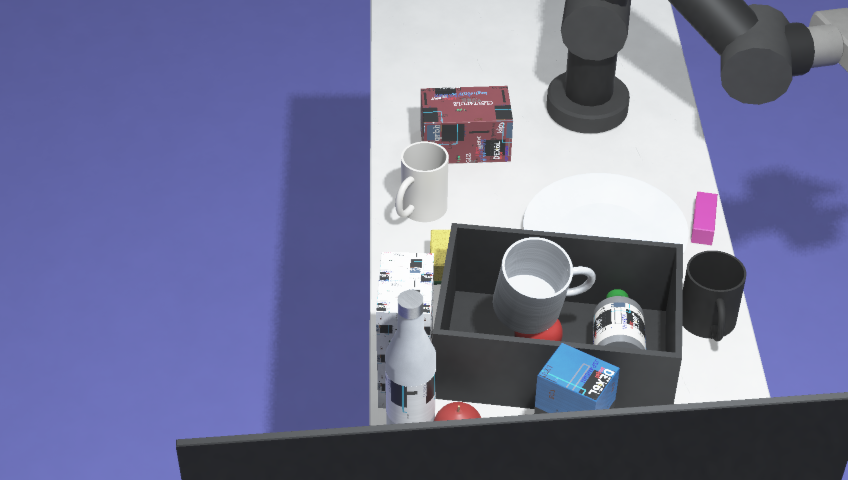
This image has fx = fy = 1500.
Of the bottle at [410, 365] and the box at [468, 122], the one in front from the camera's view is the bottle.
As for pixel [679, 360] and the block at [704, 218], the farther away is the block at [704, 218].
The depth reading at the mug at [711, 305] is 1.93 m.
